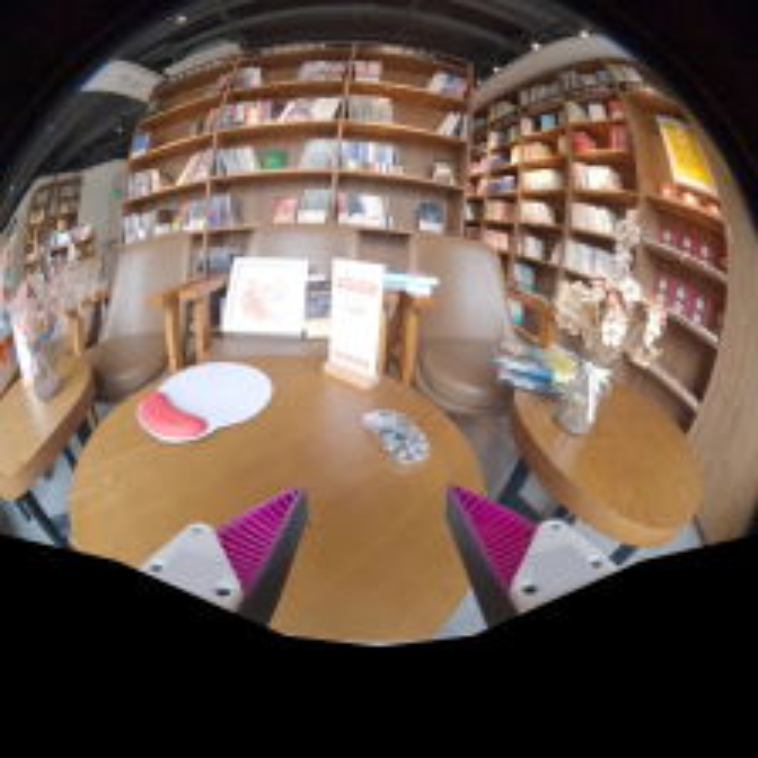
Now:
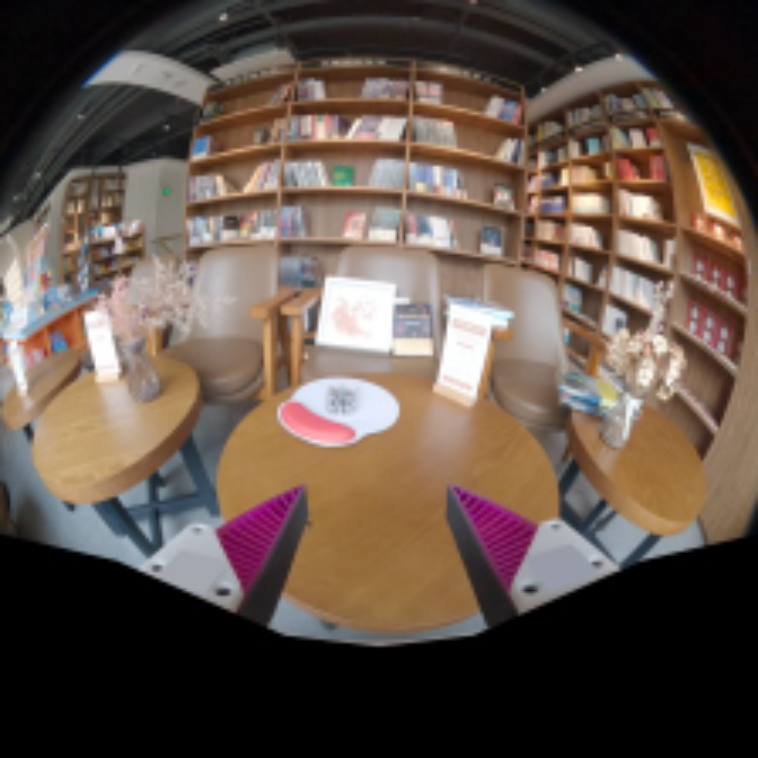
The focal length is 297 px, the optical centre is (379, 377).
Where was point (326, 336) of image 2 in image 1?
[234, 322]
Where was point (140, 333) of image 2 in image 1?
[37, 329]
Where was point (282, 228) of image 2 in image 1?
[211, 218]
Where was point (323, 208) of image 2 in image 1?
[254, 194]
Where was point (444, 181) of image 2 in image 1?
[378, 157]
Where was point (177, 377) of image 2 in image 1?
[75, 374]
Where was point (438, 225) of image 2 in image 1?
[371, 203]
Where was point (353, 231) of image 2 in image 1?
[284, 216]
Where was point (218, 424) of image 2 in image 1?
hidden
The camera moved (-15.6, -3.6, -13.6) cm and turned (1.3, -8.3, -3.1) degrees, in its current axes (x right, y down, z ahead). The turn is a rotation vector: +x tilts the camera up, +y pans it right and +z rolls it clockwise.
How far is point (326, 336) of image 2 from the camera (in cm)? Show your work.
In image 1: (234, 322)
Lens distortion: too large to triangulate
Depth ≈ 116.4 cm
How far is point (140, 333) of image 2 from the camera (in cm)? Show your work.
In image 1: (37, 329)
Lens distortion: too large to triangulate
Depth ≈ 48.1 cm
